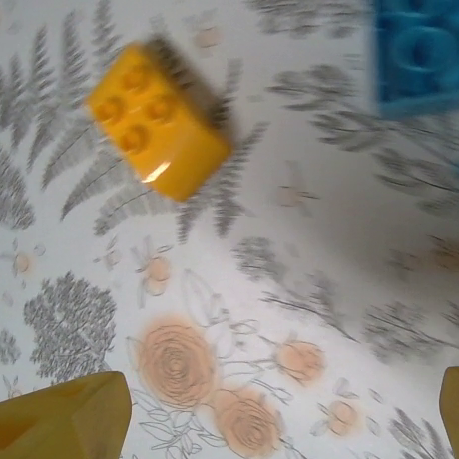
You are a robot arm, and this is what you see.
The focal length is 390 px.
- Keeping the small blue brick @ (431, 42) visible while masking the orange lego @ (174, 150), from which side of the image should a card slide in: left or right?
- Left.
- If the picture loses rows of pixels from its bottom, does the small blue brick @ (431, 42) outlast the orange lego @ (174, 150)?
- Yes.
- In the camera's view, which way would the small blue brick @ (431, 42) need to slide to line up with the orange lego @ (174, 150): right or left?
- Left.
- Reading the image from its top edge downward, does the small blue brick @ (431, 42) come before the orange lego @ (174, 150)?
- Yes.
